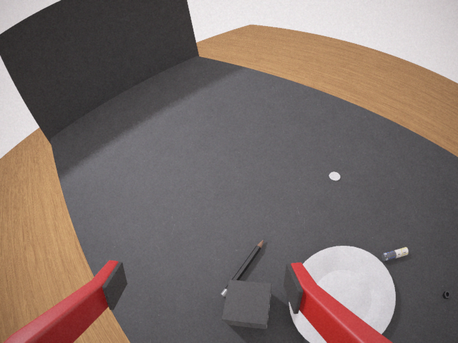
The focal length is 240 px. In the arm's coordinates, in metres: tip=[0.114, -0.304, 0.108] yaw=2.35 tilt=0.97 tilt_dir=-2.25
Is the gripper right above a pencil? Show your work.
Pencil: at (245, 265)
Spot straight below the gripper: (238, 321)
Gap right in the picture ≈ 0.009 m
Gap up in the picture ≈ 0.096 m
Picture right, in the arm's axes = (cos(yaw), sin(yaw)) = (cos(2.35), sin(2.35)) = (-0.703, 0.711)
Picture up, in the arm's axes = (-sin(yaw), cos(yaw)) = (-0.711, -0.703)
Move = gap right · picture right + gap up · picture up = 0.009 · (-0.703, 0.711) + 0.096 · (-0.711, -0.703) = (-0.075, -0.061) m
Target = tip + move = (0.114, -0.304) + (-0.075, -0.061) = (0.039, -0.365) m
Distance to move = √((-0.075)² + (-0.061)²) = 0.097 m
Lined up (within 0.02 m)? 0.097 ≥ 0.02, so no
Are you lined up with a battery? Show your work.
Battery: at (394, 254)
Spot straight below the gripper: (238, 321)
Gap right in the picture ≈ 0.261 m
Gap up in the picture ≈ 0.067 m
Picture right, in the arm's axes = (cos(yaw), sin(yaw)) = (cos(2.35), sin(2.35)) = (-0.703, 0.711)
Picture up, in the arm's axes = (-sin(yaw), cos(yaw)) = (-0.711, -0.703)
Move = gap right · picture right + gap up · picture up = 0.261 · (-0.703, 0.711) + 0.067 · (-0.711, -0.703) = (-0.231, 0.138) m
Target = tip + move = (0.114, -0.304) + (-0.231, 0.138) = (-0.117, -0.166) m
Distance to move = √((-0.231)² + 0.138²) = 0.269 m
Lined up (within 0.02 m)? 0.269 ≥ 0.02, so no
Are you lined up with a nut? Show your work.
Nut: at (444, 295)
Spot straight below the gripper: (238, 321)
Gap right in the picture ≈ 0.343 m
Gap up in the picture ≈ -0.034 m (measured parallel to the ground, though from here the point appears above the landing spot)
Picture right, in the arm's axes = (cos(yaw), sin(yaw)) = (cos(2.35), sin(2.35)) = (-0.703, 0.711)
Picture up, in the arm's axes = (-sin(yaw), cos(yaw)) = (-0.711, -0.703)
Move = gap right · picture right + gap up · picture up = 0.343 · (-0.703, 0.711) + (-0.034) · (-0.711, -0.703) = (-0.217, 0.268) m
Target = tip + move = (0.114, -0.304) + (-0.217, 0.268) = (-0.103, -0.036) m
Distance to move = √((-0.217)² + 0.268²) = 0.345 m
Lined up (within 0.02 m)? 0.345 ≥ 0.02, so no
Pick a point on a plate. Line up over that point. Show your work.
Plate: at (351, 287)
Spot straight below the gripper: (238, 321)
Gap right in the picture ≈ 0.172 m
Gap up in the picture ≈ 0.034 m
Picture right, in the arm's axes = (cos(yaw), sin(yaw)) = (cos(2.35), sin(2.35)) = (-0.703, 0.711)
Picture up, in the arm's axes = (-sin(yaw), cos(yaw)) = (-0.711, -0.703)
Move = gap right · picture right + gap up · picture up = 0.172 · (-0.703, 0.711) + 0.034 · (-0.711, -0.703) = (-0.145, 0.098) m
Target = tip + move = (0.114, -0.304) + (-0.145, 0.098) = (-0.031, -0.206) m
Distance to move = √((-0.145)² + 0.098²) = 0.175 m
Already lined up (within 0.02 m)? 0.175 ≥ 0.02, so no
